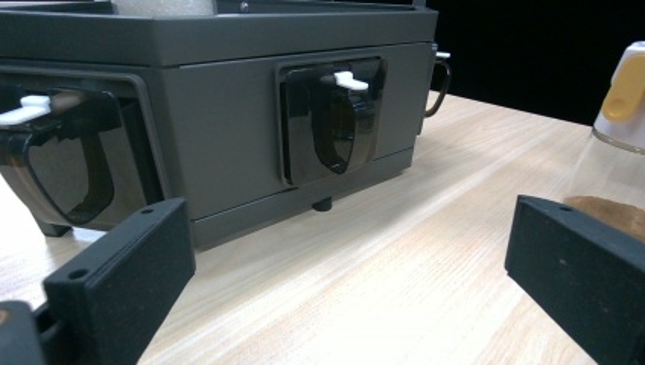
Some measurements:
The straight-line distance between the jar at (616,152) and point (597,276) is seventeen centimetres.
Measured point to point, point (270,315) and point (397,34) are twenty centimetres apart.
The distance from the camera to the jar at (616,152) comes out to nineteen centimetres.
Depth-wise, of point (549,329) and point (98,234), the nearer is point (549,329).
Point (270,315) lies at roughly eighteen centimetres from the camera.
